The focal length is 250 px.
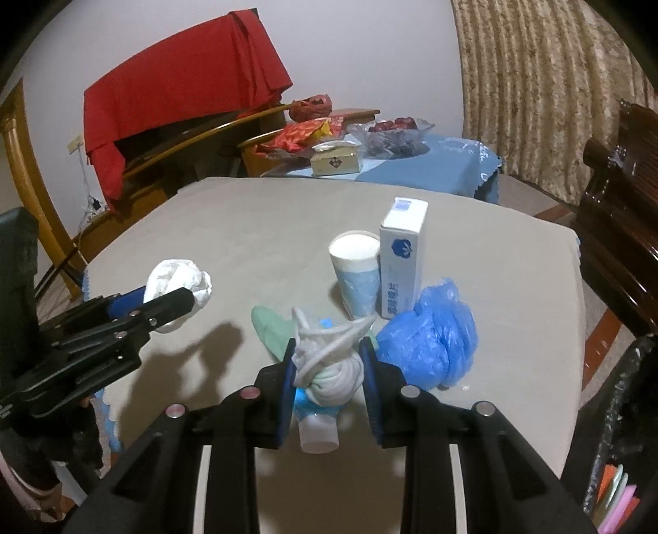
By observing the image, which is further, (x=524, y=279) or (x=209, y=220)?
(x=209, y=220)

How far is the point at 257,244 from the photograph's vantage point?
0.409 meters

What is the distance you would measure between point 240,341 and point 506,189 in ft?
6.412

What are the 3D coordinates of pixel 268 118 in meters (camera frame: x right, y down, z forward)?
(-0.337, -0.899, 1.173)

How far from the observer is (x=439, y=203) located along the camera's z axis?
1.296ft

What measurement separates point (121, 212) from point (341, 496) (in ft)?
5.194

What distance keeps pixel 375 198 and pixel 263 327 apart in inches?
12.56

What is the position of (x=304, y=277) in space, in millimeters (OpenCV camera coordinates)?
(-32, -4, 323)

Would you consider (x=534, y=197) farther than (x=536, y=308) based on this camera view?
Yes

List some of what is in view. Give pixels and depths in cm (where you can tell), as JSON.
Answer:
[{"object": "green glove", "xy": [272, 329], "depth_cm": 24.5}, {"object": "white box", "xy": [401, 263], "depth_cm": 19.3}, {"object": "black bin bag", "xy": [617, 411]}, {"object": "tabletop", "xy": [247, 230], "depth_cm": 45.7}, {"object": "crumpled blue bag", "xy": [432, 341], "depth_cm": 17.5}, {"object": "paper cup", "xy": [356, 275], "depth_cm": 21.2}]

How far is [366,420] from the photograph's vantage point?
177 mm

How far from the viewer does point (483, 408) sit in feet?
0.210

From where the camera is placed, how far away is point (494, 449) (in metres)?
0.047

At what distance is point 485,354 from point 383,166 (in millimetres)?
530

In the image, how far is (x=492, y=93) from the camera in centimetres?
135.8

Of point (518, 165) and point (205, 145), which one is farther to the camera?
point (518, 165)

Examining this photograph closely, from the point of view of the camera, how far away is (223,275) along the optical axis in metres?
0.363

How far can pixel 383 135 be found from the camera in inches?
22.86
